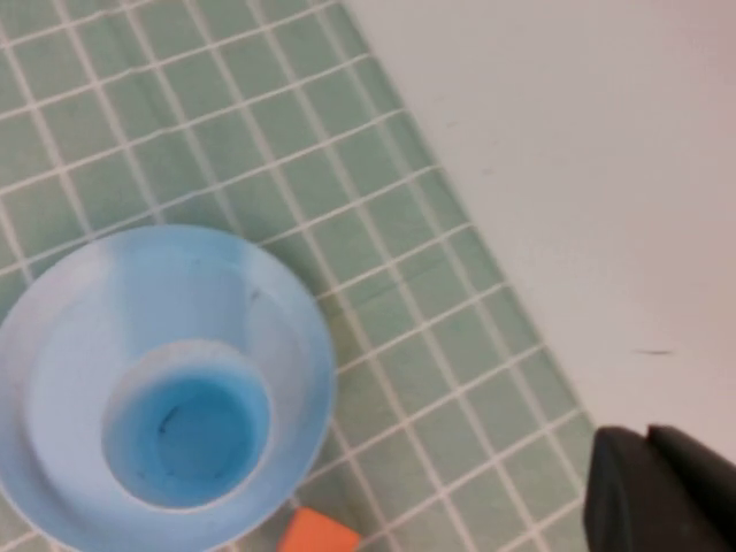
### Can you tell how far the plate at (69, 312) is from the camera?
43 centimetres

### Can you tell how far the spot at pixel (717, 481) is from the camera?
9 centimetres

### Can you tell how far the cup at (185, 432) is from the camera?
42 centimetres

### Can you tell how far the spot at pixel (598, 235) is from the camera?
49 centimetres

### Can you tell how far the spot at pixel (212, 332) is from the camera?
44 centimetres

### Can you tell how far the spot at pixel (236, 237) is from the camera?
46 centimetres

